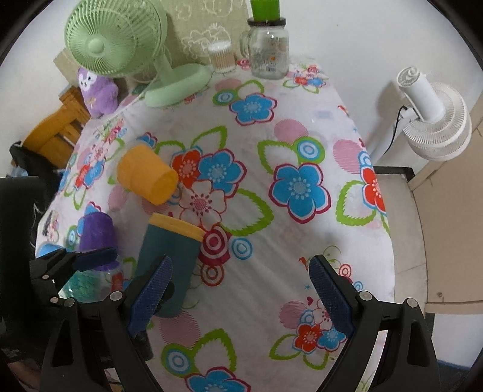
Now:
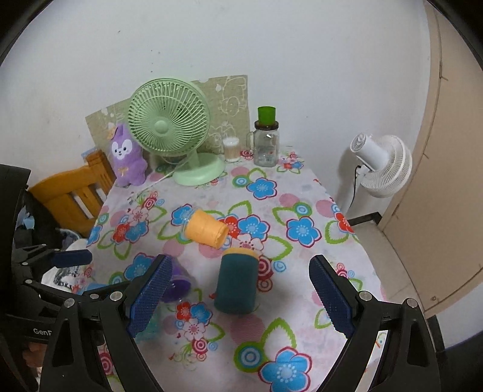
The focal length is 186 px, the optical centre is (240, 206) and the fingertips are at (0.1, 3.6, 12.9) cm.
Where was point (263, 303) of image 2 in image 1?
[204, 303]
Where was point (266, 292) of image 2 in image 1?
[211, 286]
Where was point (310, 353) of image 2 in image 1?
[252, 383]
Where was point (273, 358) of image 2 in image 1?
[204, 373]
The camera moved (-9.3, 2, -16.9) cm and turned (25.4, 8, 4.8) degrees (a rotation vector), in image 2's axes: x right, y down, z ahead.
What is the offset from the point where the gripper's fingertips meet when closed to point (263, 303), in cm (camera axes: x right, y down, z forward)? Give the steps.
Same point in image 1: (204, 303)
Lens distortion: large, but it mostly cancels out here
With the camera's turn undone = (204, 303) rotated by (-25.4, -8, -4.8) degrees = (168, 469)
Shift in y = 469 - 303 = 166 px
Pixels from centre = 469 - 206 = 263 px
Depth = (focal length * move down - pixels from centre * move ahead) / shift = (186 * 2 - 263 * (-16.9)) / 166 = (372 - (-4444.7)) / 166 = 4816.7 / 166 = 29.0 cm
Right of the camera: about 4.1 cm
Down from the camera: about 16.9 cm
From the fingertips = (right, down, depth) - fingertips = (4.1, 16.9, 29.0) - (0.1, 3.6, 12.9) = (4.0, 13.3, 16.1) cm
Between the fingers? no
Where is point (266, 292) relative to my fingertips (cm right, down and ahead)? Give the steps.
Same point in image 1: (211, 286)
Lens distortion: small
With the camera's turn undone = (211, 286) rotated by (-25.4, -8, -4.8) degrees = (180, 429)
Shift in y = 429 - 292 = 137 px
Pixels from centre = 429 - 206 = 223 px
Depth = (focal length * move down - pixels from centre * move ahead) / shift = (186 * 2 - 223 * (-16.9)) / 137 = (372 - (-3768.7)) / 137 = 4140.7 / 137 = 30.2 cm
Right of the camera: about 4.6 cm
Down from the camera: about 15.2 cm
From the fingertips = (right, down, depth) - fingertips = (4.6, 15.2, 30.2) - (0.1, 3.6, 12.9) = (4.5, 11.6, 17.3) cm
Between the fingers? no
